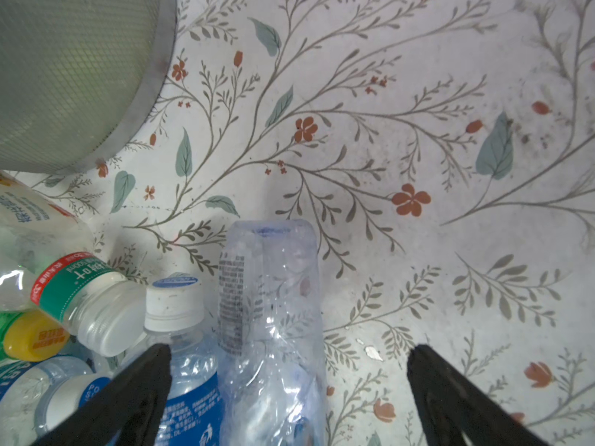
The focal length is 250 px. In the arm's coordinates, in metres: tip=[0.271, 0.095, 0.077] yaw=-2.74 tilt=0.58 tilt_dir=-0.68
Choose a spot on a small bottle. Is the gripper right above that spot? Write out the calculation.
Small bottle: at (2, 406)
Spot straight below the gripper: (318, 309)
Gap right in the picture ≈ -0.180 m
Gap up in the picture ≈ -0.053 m
Picture right, in the arm's axes = (cos(yaw), sin(yaw)) = (cos(-2.74), sin(-2.74)) = (-0.920, -0.391)
Picture up, in the arm's axes = (-sin(yaw), cos(yaw)) = (0.391, -0.920)
Move = gap right × picture right + gap up × picture up = -0.180 × (-0.920, -0.391) + (-0.053) × (0.391, -0.920) = (0.145, 0.119) m
New position = tip + move = (0.271, 0.095) + (0.145, 0.119) = (0.416, 0.214) m
Length of the move = √(0.145² + 0.119²) = 0.188 m
Lined up (within 0.02 m)? 0.188 ≥ 0.02, so no
